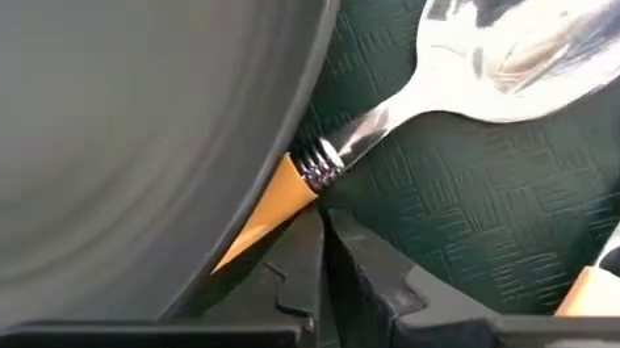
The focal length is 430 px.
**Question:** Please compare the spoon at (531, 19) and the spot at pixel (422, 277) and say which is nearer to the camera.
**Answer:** the spot at pixel (422, 277)

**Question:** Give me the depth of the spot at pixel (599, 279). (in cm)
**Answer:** ~9.6cm

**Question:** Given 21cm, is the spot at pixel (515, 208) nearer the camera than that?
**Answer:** yes

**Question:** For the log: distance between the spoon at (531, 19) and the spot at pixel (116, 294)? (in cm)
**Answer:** ~12.5cm

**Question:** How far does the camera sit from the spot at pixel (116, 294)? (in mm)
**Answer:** ~113mm

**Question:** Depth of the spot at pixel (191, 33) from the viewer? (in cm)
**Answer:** ~11.2cm

